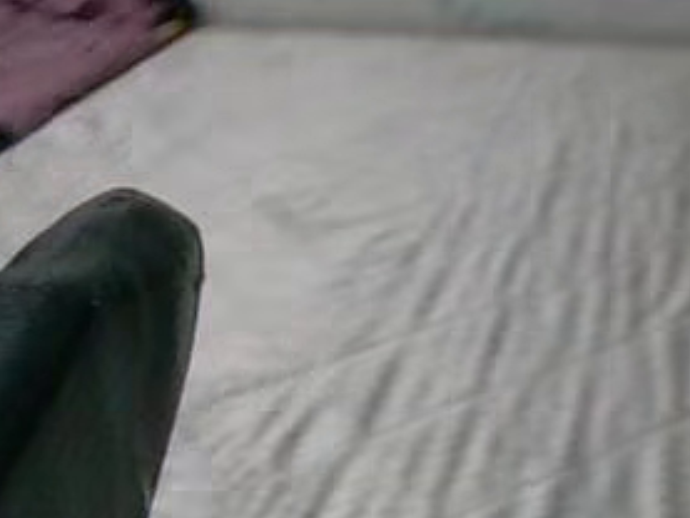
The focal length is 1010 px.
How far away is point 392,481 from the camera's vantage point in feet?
2.15

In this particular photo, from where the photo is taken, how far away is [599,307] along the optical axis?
0.79m

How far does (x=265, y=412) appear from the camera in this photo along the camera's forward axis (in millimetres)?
730

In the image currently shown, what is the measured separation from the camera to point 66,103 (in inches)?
50.48

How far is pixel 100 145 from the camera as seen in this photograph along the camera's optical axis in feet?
3.84

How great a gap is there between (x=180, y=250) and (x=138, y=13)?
4.552 ft

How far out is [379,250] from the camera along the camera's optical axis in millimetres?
903

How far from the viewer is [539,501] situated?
24.59 inches

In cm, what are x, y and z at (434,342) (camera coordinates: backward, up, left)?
(-77.7, -6.4, -6.9)

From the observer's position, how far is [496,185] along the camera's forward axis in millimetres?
984

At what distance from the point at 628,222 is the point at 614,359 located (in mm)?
202

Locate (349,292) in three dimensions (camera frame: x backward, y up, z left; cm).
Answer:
(-84.9, -2.8, -0.5)

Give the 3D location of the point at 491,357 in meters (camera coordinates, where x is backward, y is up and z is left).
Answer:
(-0.754, -0.073, -0.109)

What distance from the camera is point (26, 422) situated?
0.223 feet

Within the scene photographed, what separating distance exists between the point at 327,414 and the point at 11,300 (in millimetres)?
651

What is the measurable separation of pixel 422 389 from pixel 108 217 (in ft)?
2.13
